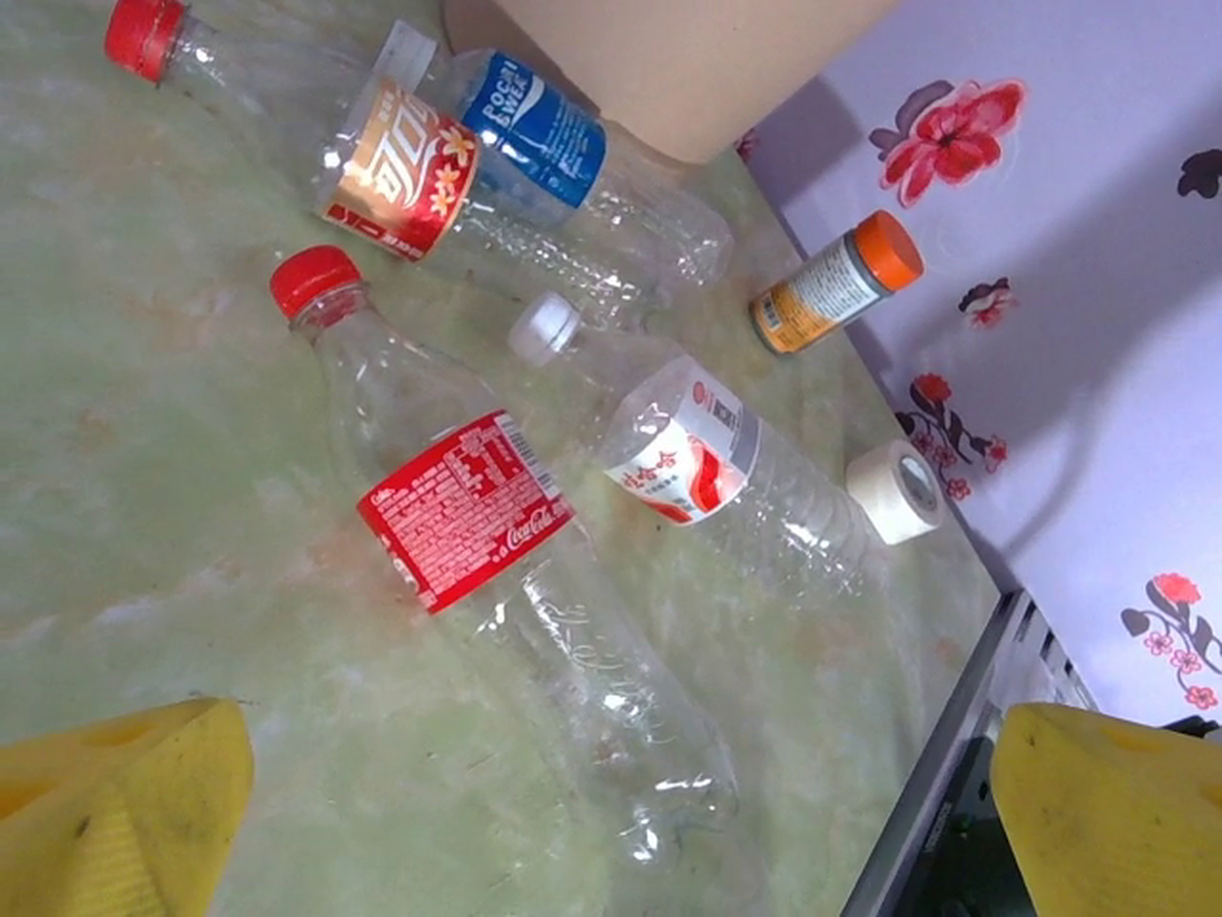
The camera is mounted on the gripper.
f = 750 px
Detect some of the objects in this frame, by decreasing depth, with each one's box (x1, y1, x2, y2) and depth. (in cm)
1. white tape roll: [846, 439, 945, 544]; 49.6 cm
2. beige container: [445, 0, 897, 164]; 39.8 cm
3. clear plastic bottle: [409, 42, 733, 285]; 36.8 cm
4. clear plastic bottle: [510, 294, 880, 604]; 33.4 cm
5. clear plastic bottle: [105, 0, 666, 327]; 28.5 cm
6. clear plastic bottle: [271, 246, 737, 865]; 23.8 cm

